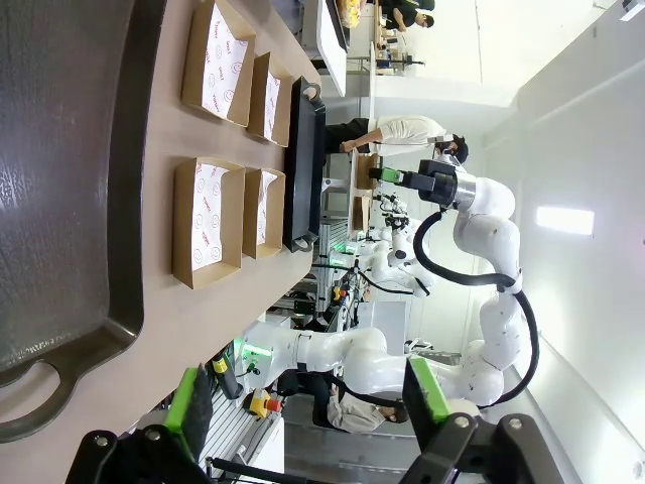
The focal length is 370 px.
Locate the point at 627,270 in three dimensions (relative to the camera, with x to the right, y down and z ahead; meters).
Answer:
(2.083, 0.143, 1.806)

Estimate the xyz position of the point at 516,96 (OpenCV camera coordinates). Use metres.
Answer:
(2.349, -1.793, 3.579)

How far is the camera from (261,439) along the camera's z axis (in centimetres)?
106.2

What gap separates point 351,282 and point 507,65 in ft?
10.379

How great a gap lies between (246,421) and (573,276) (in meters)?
2.802

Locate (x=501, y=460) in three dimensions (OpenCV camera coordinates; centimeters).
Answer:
(5.0, 5.7, 7.8)

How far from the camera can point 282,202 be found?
0.727 m

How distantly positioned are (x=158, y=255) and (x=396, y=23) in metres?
4.433

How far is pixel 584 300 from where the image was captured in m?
2.328

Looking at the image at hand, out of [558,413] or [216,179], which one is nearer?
[216,179]

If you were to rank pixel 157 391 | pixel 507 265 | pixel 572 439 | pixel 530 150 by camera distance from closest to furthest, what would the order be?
pixel 157 391 < pixel 507 265 < pixel 572 439 < pixel 530 150

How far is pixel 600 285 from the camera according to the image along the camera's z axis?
6.946ft

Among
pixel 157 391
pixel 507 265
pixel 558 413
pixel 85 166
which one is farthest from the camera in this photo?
pixel 558 413

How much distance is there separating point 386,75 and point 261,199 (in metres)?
3.985

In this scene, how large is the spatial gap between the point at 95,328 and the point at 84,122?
0.560ft

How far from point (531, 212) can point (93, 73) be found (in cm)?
396.8

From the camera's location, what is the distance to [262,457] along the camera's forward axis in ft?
3.397

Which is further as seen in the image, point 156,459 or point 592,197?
point 592,197

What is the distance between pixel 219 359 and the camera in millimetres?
783

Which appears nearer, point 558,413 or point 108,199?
point 108,199

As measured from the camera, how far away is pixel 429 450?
78mm

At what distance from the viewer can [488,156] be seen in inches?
179.40

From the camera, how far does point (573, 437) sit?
207.6cm
